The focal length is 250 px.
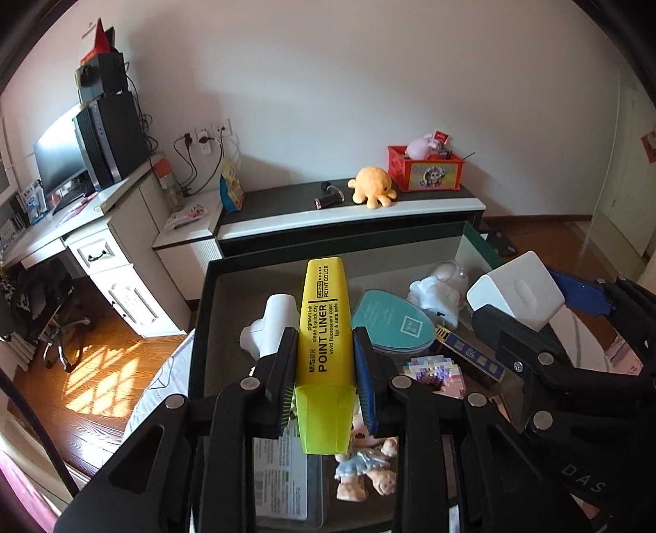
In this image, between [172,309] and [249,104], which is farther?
[172,309]

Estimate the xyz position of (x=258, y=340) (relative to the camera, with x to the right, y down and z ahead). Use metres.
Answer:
(-0.044, 0.049, 0.168)

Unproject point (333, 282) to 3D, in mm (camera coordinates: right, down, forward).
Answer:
(5, 6, 118)

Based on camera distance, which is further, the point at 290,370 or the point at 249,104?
the point at 249,104

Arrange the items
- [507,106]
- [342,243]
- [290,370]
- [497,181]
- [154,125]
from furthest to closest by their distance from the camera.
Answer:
[497,181]
[507,106]
[154,125]
[342,243]
[290,370]

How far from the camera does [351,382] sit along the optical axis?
8.5 cm

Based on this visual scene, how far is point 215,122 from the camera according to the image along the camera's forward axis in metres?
0.899

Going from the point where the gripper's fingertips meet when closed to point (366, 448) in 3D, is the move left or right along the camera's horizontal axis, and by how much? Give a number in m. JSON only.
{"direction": "right", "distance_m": 0.026}

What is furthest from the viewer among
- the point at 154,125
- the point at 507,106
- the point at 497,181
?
the point at 497,181

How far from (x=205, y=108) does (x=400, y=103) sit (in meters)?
0.873

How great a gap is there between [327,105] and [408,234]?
966 mm

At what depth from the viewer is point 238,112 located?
0.889m

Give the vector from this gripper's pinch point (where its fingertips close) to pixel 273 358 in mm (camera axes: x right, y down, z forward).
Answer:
(-18, -2, -43)

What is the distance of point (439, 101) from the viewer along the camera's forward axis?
930mm

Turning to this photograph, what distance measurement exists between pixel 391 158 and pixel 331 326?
116.8cm

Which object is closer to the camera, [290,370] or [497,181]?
[290,370]

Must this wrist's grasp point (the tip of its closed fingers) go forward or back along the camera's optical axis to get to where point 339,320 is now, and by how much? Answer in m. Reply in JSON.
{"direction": "back", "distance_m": 0.027}

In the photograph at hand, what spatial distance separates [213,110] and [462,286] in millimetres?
1134

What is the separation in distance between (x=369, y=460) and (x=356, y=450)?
0.034ft

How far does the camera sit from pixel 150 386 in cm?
18.6

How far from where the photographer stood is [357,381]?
0.287ft

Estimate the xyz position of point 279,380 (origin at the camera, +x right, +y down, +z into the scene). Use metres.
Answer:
(-0.014, 0.035, 0.074)

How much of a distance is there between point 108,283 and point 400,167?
1331mm

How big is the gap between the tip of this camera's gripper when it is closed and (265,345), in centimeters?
5.2

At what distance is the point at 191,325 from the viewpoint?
106.8 cm

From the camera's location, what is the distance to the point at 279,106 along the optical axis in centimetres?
90.6

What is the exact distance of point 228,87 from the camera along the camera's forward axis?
80.4 centimetres
